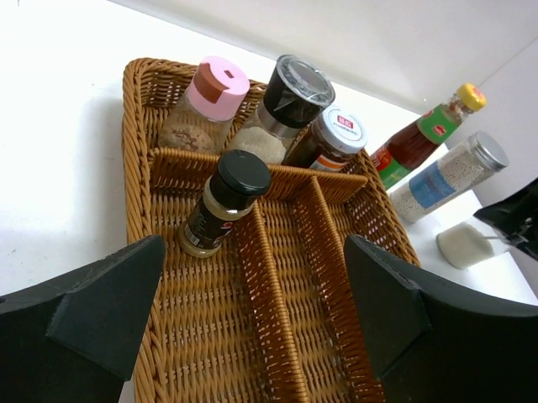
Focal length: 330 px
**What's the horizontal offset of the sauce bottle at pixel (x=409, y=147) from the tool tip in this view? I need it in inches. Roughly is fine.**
7 in to the right.

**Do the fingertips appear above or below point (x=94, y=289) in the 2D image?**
Above.

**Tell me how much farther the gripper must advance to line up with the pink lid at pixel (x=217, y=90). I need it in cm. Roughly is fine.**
16 cm.

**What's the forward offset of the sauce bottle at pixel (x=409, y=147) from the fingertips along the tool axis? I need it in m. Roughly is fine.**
0.23 m.

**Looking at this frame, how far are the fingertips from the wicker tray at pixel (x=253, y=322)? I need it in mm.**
158 mm.

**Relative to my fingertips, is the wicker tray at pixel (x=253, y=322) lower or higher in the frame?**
Lower.

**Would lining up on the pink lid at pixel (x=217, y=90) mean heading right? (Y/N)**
N.

